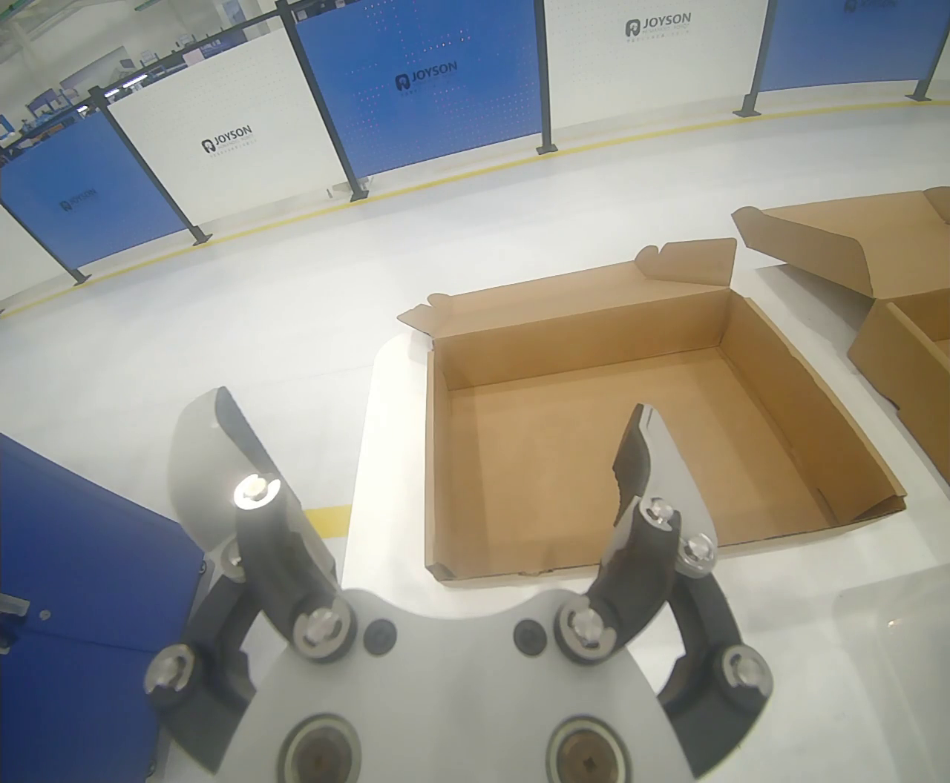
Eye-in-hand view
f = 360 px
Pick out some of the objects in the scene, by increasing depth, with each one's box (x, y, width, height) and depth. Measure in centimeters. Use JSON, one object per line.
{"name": "open cardboard box", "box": [399, 239, 504, 341], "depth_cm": 40.1}
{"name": "white barrier panel", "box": [546, 0, 221, 128], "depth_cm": 219.0}
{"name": "blue barrier panel", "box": [298, 0, 243, 176], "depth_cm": 227.8}
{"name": "white barrier panel", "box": [111, 30, 234, 194], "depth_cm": 246.6}

